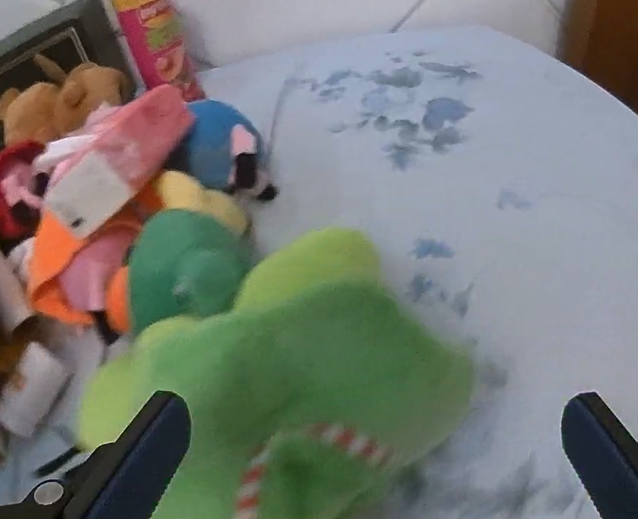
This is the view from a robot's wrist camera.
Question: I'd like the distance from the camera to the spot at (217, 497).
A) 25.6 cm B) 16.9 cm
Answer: B

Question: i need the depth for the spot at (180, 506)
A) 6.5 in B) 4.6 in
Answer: A

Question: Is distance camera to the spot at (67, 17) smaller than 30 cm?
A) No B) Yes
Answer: A

